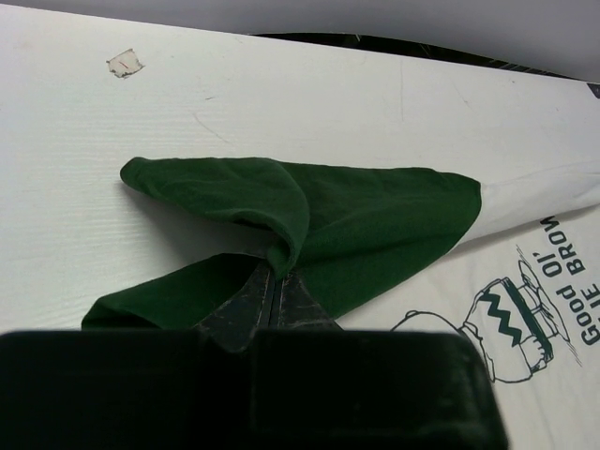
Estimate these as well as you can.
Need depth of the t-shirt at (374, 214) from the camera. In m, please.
Approximately 0.222 m.
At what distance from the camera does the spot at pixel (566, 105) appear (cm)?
Estimated at 55.2 cm.
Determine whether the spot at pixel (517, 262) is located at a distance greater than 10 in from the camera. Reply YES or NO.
YES.
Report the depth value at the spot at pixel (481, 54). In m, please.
0.553 m or so.
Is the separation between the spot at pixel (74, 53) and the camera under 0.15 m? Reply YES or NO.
NO.
